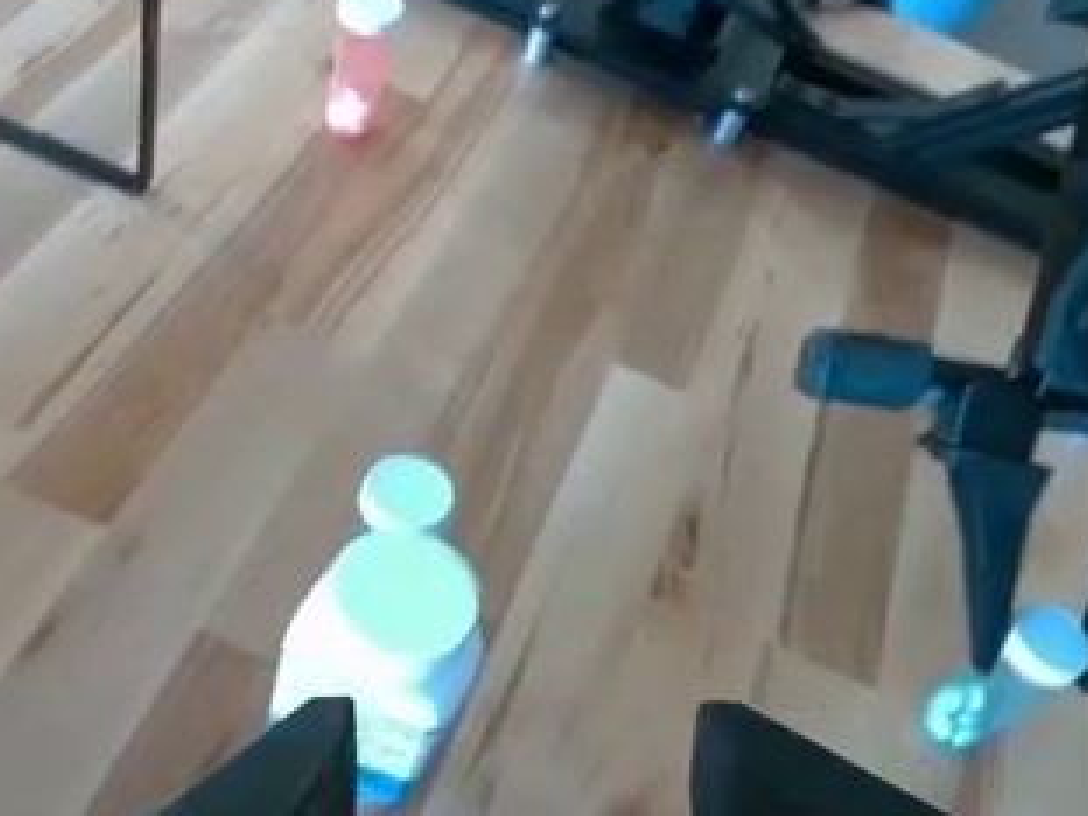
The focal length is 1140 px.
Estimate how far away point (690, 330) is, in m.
0.494
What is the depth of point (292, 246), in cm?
46.8
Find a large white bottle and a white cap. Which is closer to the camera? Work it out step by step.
Large white bottle: at (383, 635), depth ≈ 28.0 cm
White cap: at (407, 499), depth ≈ 33.0 cm
Compare the depths: 28.0 < 33.0
Closer to the camera: large white bottle
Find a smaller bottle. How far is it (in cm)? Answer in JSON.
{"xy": [981, 702], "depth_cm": 38.3}
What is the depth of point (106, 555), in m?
0.371
